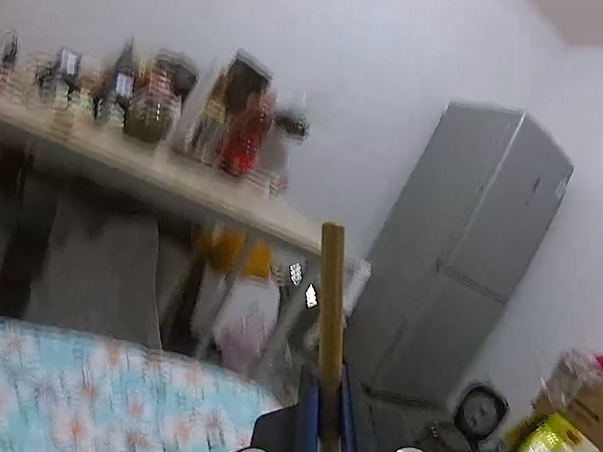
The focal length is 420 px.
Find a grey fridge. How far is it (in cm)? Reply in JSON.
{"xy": [456, 244], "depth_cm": 189.8}
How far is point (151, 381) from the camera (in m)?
0.529
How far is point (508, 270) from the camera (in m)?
2.097
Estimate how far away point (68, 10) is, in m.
1.436
